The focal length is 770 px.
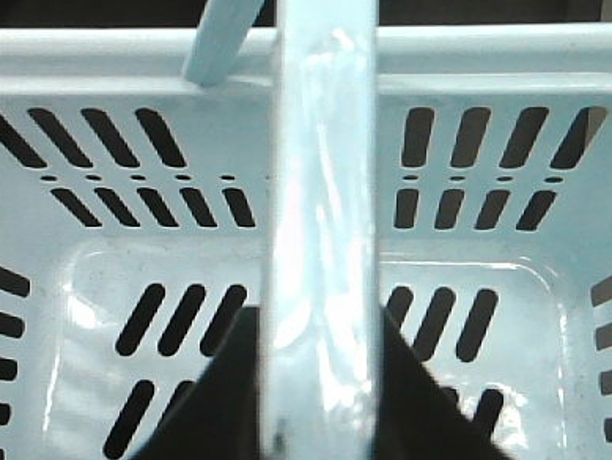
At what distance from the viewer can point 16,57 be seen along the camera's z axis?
21.8 centimetres

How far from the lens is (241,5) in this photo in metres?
0.174

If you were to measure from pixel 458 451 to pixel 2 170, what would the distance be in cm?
23.3

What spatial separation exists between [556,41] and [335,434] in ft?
0.503

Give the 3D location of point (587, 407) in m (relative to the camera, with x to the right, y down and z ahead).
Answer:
(0.108, 0.068, 0.308)

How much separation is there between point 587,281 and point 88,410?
211 mm

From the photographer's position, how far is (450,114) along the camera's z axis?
227 millimetres

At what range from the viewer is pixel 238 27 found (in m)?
0.185

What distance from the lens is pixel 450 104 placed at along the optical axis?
22.0cm

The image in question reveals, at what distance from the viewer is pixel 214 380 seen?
94 mm

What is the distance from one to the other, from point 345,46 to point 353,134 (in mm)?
12

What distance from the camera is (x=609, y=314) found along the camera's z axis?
0.302 m

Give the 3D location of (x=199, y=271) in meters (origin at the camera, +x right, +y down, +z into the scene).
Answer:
(-0.047, 0.018, 0.341)

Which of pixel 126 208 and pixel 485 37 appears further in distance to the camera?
pixel 126 208

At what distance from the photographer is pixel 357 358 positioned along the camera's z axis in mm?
84

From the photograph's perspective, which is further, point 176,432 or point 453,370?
point 453,370

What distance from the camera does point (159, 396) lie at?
33.2cm

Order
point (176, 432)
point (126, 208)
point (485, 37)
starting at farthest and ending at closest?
point (126, 208), point (485, 37), point (176, 432)

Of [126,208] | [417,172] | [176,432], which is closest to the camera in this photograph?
[176,432]

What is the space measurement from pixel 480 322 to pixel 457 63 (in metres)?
0.154

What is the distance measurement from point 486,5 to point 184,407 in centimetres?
67.7

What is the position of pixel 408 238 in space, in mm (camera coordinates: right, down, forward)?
(44, 4, 333)

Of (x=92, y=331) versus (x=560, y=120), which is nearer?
(x=560, y=120)
